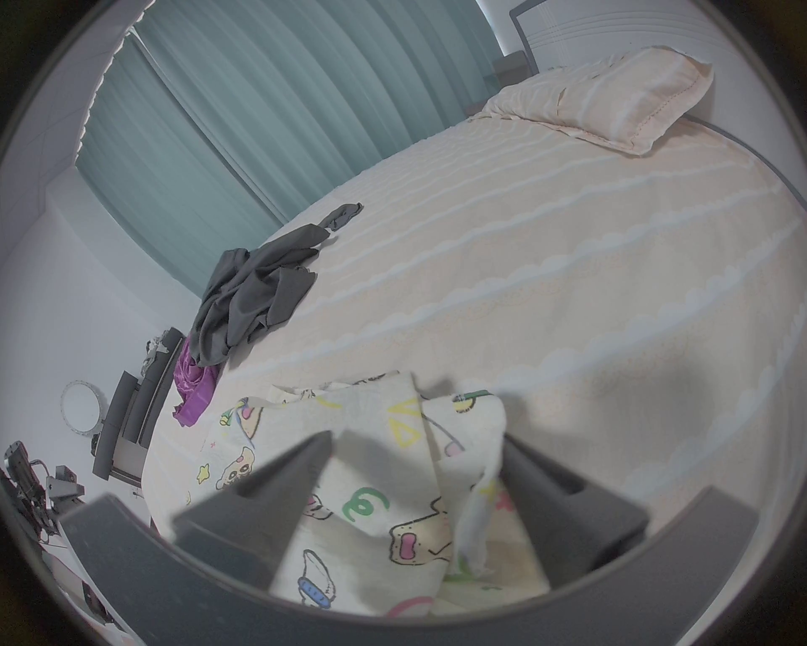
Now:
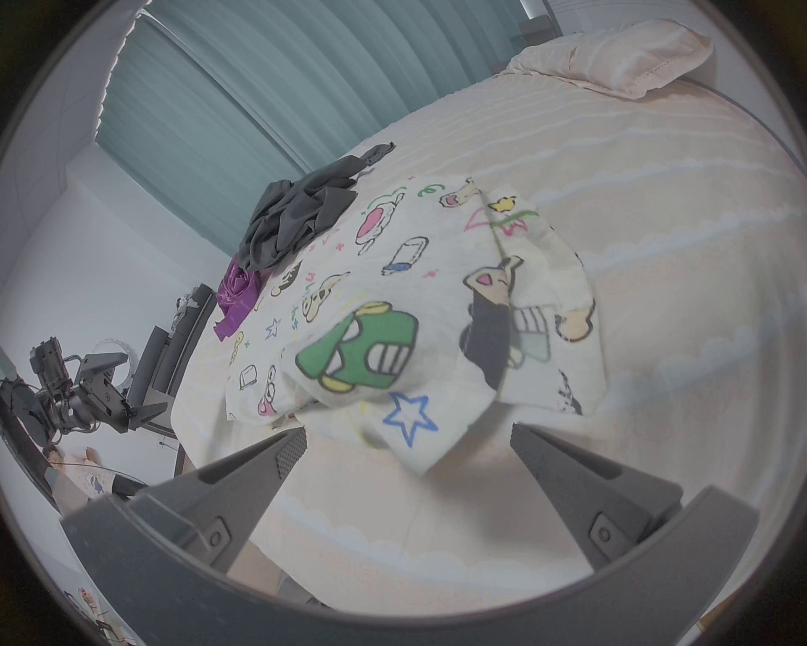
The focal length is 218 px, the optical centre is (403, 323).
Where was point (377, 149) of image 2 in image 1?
[344, 209]
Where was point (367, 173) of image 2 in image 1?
[331, 243]
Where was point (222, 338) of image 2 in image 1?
[183, 425]
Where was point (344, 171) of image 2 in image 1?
[303, 242]
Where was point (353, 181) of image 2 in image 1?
[316, 251]
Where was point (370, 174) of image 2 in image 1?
[334, 245]
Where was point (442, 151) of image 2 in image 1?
[414, 232]
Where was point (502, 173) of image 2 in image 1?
[497, 300]
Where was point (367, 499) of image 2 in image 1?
out of view
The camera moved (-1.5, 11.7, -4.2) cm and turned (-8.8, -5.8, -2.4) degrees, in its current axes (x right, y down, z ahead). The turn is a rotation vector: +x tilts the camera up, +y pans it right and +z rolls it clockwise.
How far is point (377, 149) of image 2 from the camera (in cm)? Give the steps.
Match in image 1: (344, 209)
Lens distortion: too large to triangulate
Depth by eye ≈ 50.5 cm
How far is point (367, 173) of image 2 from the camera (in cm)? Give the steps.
Match in image 1: (331, 243)
Lens distortion: too large to triangulate
Depth by eye ≈ 44.0 cm
